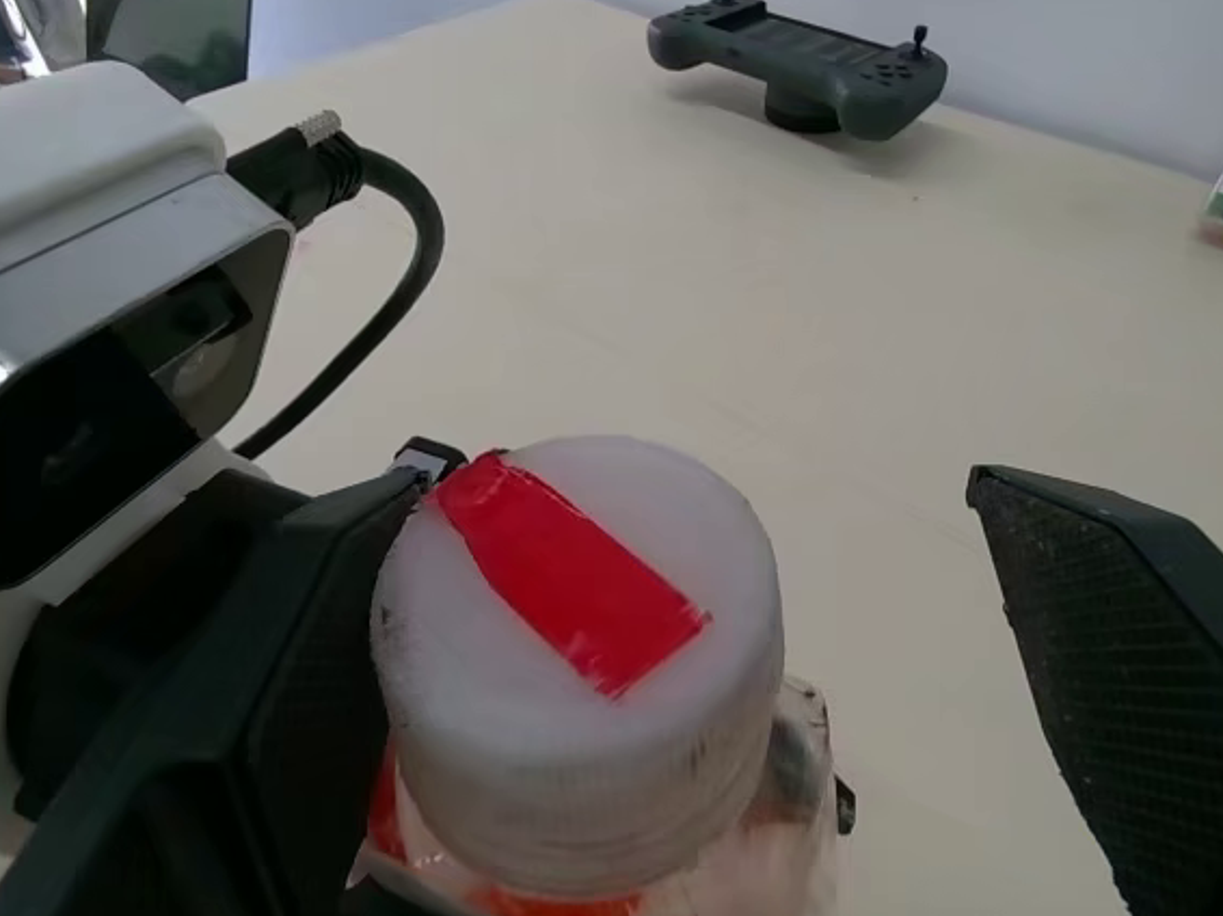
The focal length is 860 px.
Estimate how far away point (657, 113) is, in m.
0.613
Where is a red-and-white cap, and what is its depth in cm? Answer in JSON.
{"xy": [573, 657], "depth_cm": 7.9}
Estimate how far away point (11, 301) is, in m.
0.082
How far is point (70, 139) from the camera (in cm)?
9.2
